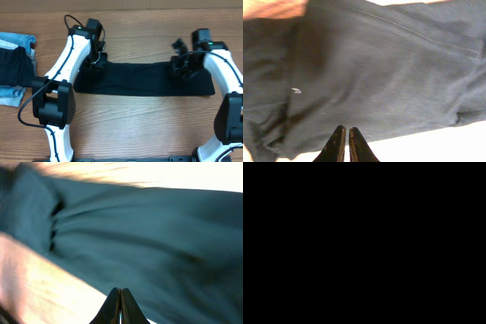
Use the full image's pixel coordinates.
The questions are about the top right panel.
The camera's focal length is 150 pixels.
alignment move for the small white fleck at 296,90 in centimeters? left by 4.7 and up by 0.4
What is the vertical displacement of the dark cloth at 375,66 from the gripper axis in the gripper's frame in centimeters? up by 2.2
What lateral correction lines the TCP up with the dark cloth at 375,66 in centimeters? right by 2.6
From the fingertips, how far forward (along the gripper axis) is the small white fleck at 296,90 in centimeters? Digits only. 4.7
